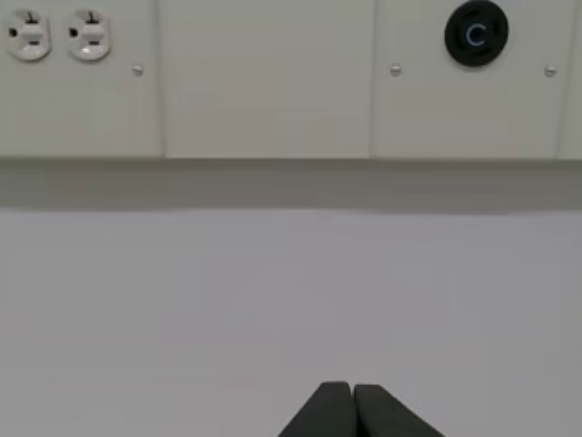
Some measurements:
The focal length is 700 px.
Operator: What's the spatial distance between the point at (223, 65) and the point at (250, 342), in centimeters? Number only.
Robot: 22.3
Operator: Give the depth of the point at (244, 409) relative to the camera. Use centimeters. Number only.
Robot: 58.4
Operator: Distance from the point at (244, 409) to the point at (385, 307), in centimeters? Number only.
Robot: 14.8
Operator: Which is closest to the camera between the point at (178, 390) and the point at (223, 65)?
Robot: point at (223, 65)
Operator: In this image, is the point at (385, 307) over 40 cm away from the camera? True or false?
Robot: True
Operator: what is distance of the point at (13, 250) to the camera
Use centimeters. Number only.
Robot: 54.4
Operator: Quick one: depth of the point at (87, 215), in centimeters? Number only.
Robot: 53.6
